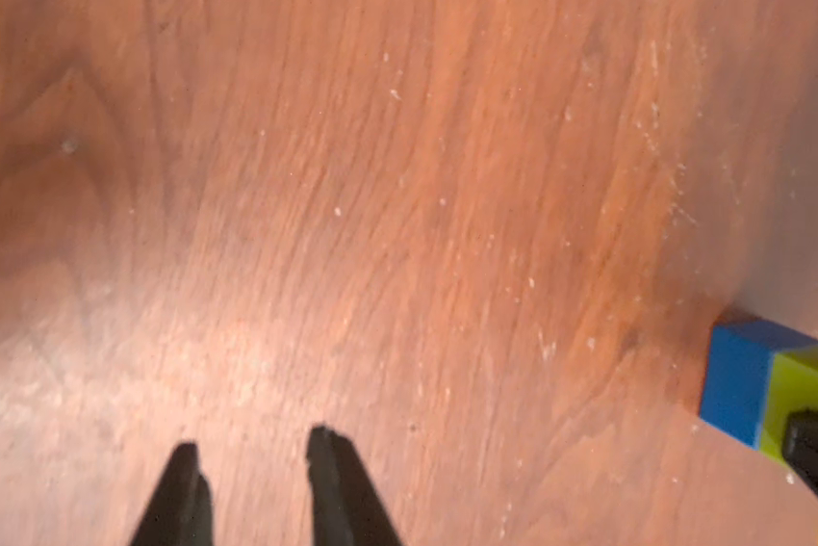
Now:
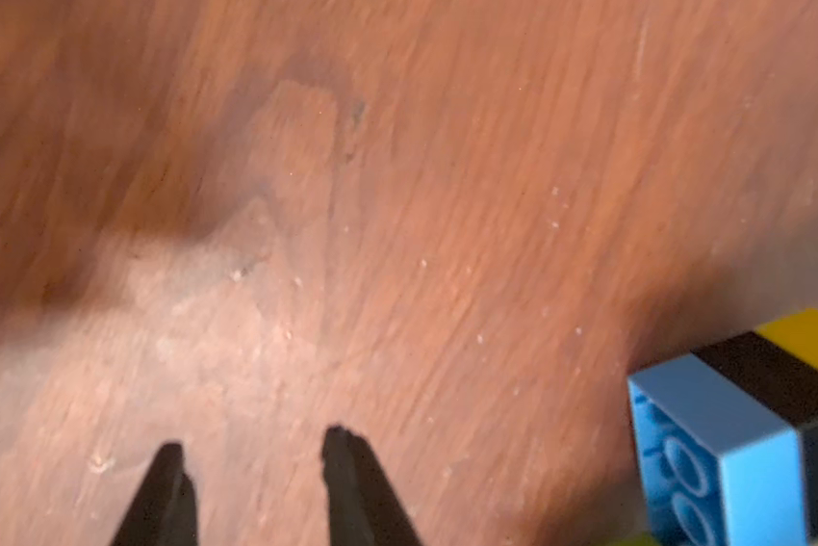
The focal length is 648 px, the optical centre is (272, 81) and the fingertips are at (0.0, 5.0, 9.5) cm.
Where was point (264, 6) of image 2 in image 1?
out of view
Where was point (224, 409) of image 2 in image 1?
[74, 288]
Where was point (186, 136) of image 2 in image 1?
out of view
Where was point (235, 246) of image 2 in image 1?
[58, 117]
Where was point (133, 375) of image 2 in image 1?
out of view
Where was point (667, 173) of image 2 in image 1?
[499, 38]
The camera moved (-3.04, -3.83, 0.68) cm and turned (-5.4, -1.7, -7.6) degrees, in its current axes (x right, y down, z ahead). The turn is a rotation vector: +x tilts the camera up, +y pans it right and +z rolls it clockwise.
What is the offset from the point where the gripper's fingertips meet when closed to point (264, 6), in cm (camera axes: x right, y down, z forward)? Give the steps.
Same point in image 1: out of view, so can't triangulate
Depth ≈ 10.8 cm
Right of the camera = (x − centre x) × depth ÷ focal length = (264 − 272) × 10.8 ÷ 648 = -0.1 cm
Down from the camera = (y − centre y) × depth ÷ focal length = (6 − 81) × 10.8 ÷ 648 = -1.2 cm
From the fingertips = (right, down, depth) − fingertips = (-0.1, -1.2, 10.8) − (0.0, 5.0, 9.5) = (-0.1, -6.2, 1.3) cm
Is that point where the fingertips would close? no
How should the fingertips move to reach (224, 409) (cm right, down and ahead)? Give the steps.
Same point in image 1: (74, 288)
Lens distortion: small
With the camera's turn undone = (74, 288) rotated by (5.4, 1.7, 7.6) degrees = (78, 196)
Shift in y = 196 − 409 = -213 px
Pixels from centre = 196 − 81 = 115 px
Depth = (focal length × move down − pixels from centre × move ahead) ÷ shift = (648 × (-3.83) − 115 × 0.68) ÷ (-213) = (-2481.84 − 78.2) ÷ (-213) = -2560.04 ÷ (-213) = 12.0 cm
Right of the camera ≈ -0.9 cm
Down from the camera ≈ 5.7 cm
From the fingertips = (right, down, depth) − fingertips = (-0.9, 5.7, 12.0) − (0.0, 5.0, 9.5) = (-0.9, 0.7, 2.5) cm
Is that point where the fingertips would close? no
